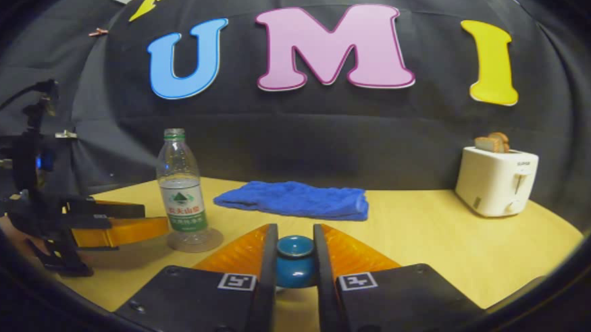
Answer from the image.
Q: Camera distance of the spot at pixel (248, 89) in centimetres?
A: Close to 47.1 cm.
Q: Is it the case that the spot at pixel (431, 44) lies farther from the camera than the spot at pixel (213, 65)?
A: nope
Q: How far away from the viewer does the spot at pixel (407, 164) sit in centimetres?
A: 45.3 cm from the camera.
